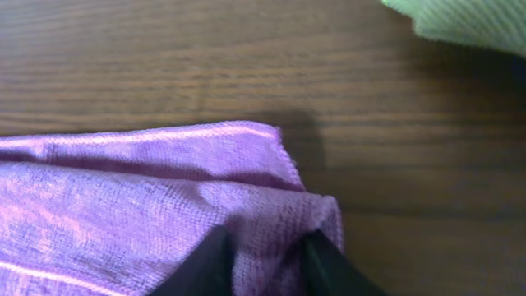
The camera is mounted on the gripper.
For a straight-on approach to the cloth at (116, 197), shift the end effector 2.5 inches to the left and 0.1 inches up.
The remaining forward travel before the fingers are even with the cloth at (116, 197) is 0.9 inches.
